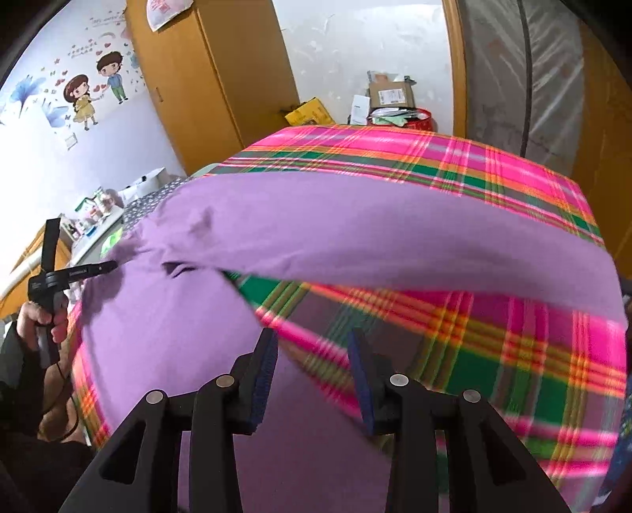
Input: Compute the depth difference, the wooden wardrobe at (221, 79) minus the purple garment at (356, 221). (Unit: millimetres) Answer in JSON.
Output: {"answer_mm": 572}
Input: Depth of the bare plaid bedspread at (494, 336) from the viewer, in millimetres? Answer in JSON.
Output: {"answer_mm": 145}
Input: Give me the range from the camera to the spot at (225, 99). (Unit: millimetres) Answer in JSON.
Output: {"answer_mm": 909}
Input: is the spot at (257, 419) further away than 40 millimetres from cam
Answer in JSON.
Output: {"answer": true}
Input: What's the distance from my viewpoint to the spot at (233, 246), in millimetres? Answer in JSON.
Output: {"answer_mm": 270}
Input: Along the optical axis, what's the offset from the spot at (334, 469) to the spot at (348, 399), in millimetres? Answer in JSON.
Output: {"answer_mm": 36}
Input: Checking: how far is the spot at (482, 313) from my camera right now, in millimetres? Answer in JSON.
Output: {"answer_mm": 160}
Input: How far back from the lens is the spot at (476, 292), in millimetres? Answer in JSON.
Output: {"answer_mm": 173}
